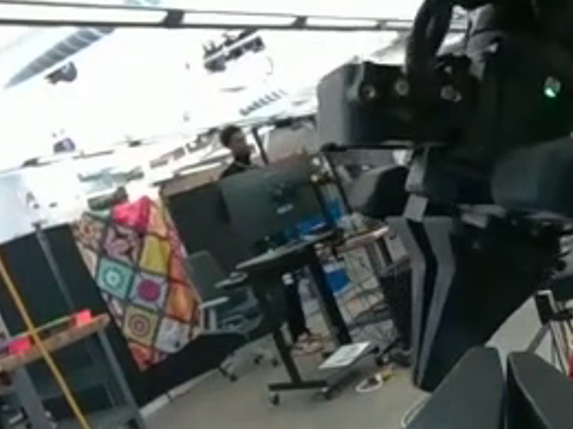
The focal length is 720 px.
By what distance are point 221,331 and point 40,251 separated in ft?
4.41

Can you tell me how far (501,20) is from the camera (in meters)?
0.30

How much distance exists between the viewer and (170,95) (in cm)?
559.8

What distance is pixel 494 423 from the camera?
2.95 inches

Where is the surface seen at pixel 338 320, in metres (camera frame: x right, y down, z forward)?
(0.356, 0.715, 4.832)

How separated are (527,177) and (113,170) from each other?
5.59m

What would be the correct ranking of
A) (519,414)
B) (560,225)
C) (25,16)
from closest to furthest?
(519,414) < (560,225) < (25,16)

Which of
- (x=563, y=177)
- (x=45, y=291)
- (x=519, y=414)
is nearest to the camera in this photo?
(x=519, y=414)

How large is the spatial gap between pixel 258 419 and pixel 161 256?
1.82 metres

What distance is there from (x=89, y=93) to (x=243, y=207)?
1.74 metres

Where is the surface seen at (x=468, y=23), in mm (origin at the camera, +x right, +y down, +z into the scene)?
(79, -84, 307)

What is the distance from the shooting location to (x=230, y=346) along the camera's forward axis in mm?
5598

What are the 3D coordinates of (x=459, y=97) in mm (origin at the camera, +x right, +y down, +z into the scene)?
(69, -47, 282)

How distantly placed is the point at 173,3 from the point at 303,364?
233.4cm

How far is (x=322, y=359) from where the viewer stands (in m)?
4.69

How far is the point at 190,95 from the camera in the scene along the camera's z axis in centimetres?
560.5

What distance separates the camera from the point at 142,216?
575.8 centimetres

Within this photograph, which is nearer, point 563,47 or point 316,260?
point 563,47

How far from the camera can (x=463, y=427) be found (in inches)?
2.90

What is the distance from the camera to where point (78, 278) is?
5.36m

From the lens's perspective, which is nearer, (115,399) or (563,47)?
(563,47)

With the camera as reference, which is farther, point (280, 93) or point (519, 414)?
point (280, 93)

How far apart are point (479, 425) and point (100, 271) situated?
5.63 m
